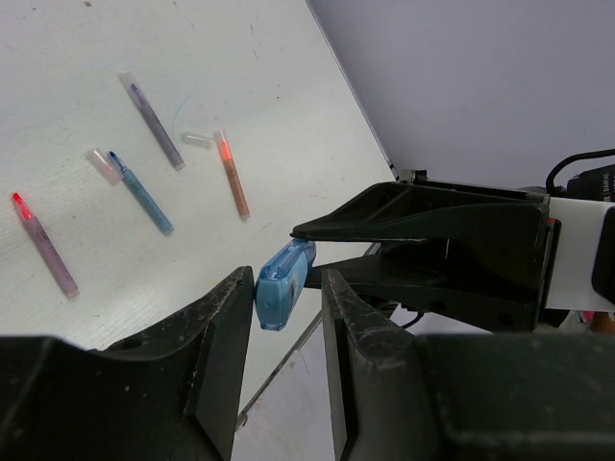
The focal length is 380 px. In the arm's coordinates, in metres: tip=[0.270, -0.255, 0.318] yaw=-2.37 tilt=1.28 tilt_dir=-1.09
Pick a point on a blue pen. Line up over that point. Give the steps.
Blue pen: pixel (133, 182)
Going straight down, the gripper lands at: (270, 279)
Offset right in the image ≈ 0.025 m (measured parallel to the ground, though from here the point appears left of the landing spot)
Offset up in the image ≈ 0.139 m
Image right, in the arm's axes = (cos(yaw), sin(yaw)) = (cos(-2.37), sin(-2.37)) = (-0.717, -0.697)
Image up, in the arm's axes = (-sin(yaw), cos(yaw)) = (0.697, -0.717)
Move = offset right * image right + offset up * image up = 0.025 * (-0.717, -0.697) + 0.139 * (0.697, -0.717) = (0.079, -0.117) m
Target = tip + move = (0.270, -0.255) + (0.079, -0.117) = (0.349, -0.372) m
Distance to move = sqrt(0.079^2 + (-0.117)^2) = 0.141 m
Lined up before the move (within 0.02 m)? 0.141 >= 0.02, so no
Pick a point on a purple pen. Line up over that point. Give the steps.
Purple pen: pixel (33, 226)
Going straight down, the gripper lands at: (270, 279)
Offset right in the image ≈ -0.055 m
Offset up in the image ≈ 0.074 m
Image right, in the arm's axes = (cos(yaw), sin(yaw)) = (cos(-2.37), sin(-2.37)) = (-0.717, -0.697)
Image up, in the arm's axes = (-sin(yaw), cos(yaw)) = (0.697, -0.717)
Move = offset right * image right + offset up * image up = -0.055 * (-0.717, -0.697) + 0.074 * (0.697, -0.717) = (0.091, -0.015) m
Target = tip + move = (0.270, -0.255) + (0.091, -0.015) = (0.361, -0.270) m
Distance to move = sqrt(0.091^2 + (-0.015)^2) = 0.092 m
Lined up before the move (within 0.02 m)? 0.092 >= 0.02, so no
